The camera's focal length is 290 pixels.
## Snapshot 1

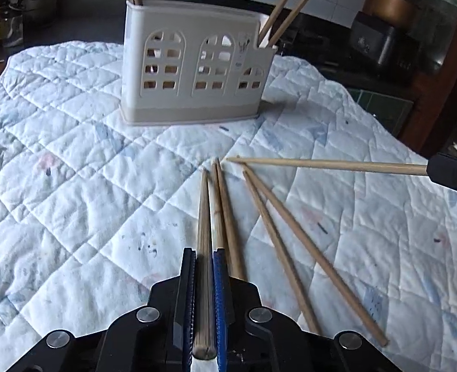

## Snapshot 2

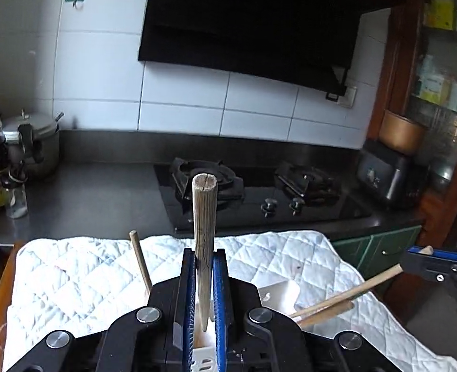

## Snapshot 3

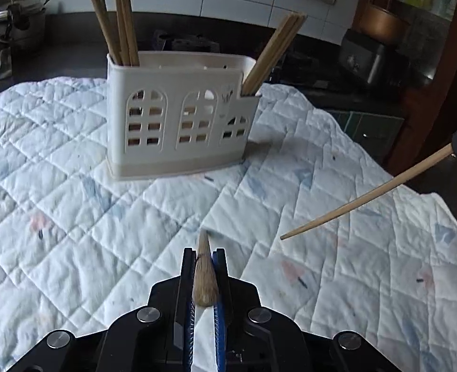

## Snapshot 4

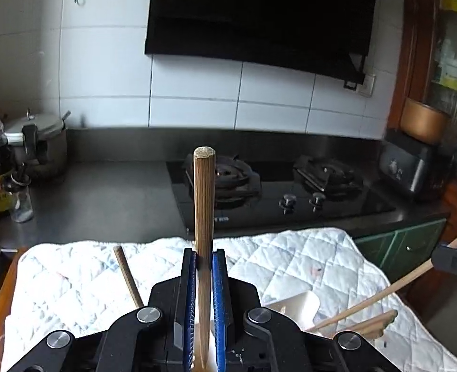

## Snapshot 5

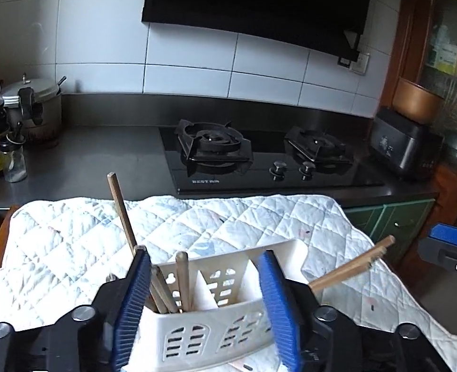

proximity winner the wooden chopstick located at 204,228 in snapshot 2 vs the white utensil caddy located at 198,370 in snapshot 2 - The wooden chopstick
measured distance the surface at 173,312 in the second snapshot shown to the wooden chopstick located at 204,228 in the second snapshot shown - 3.3 centimetres
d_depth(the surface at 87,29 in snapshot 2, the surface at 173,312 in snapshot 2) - 73.2 centimetres
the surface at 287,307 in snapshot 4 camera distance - 31.6 centimetres
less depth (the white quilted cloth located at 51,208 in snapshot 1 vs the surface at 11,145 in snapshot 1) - The white quilted cloth located at 51,208 in snapshot 1
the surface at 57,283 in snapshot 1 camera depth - 17.1 centimetres
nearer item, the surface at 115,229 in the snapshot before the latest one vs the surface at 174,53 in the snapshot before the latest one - The surface at 115,229 in the snapshot before the latest one
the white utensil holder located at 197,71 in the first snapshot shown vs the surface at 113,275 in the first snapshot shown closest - The surface at 113,275 in the first snapshot shown
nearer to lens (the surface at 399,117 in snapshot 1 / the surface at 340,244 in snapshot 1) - The surface at 340,244 in snapshot 1
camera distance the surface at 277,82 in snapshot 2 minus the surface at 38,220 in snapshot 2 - 54.5 centimetres
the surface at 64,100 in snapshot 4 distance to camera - 87.0 centimetres
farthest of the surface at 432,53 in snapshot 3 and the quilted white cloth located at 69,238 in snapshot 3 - The surface at 432,53 in snapshot 3
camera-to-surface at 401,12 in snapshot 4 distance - 109.1 centimetres
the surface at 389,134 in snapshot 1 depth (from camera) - 51.1 centimetres
